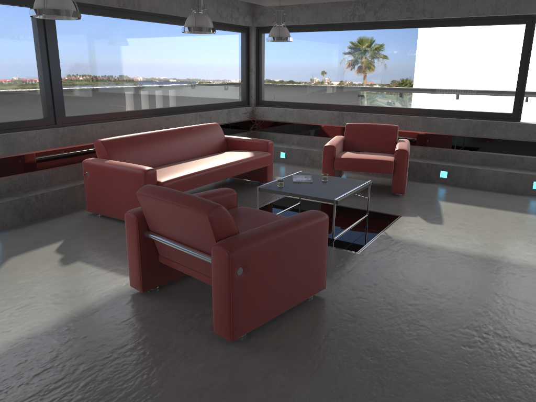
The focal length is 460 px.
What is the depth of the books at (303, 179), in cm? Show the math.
Edge pixels: (292, 179), (312, 179)
Actual span ≈ 23.6 cm
Apparent span = 312 − 292 = 20 px
Depth = focal length × actual span / apparent span = 460 × 23.6 / 20 = 542.8 cm
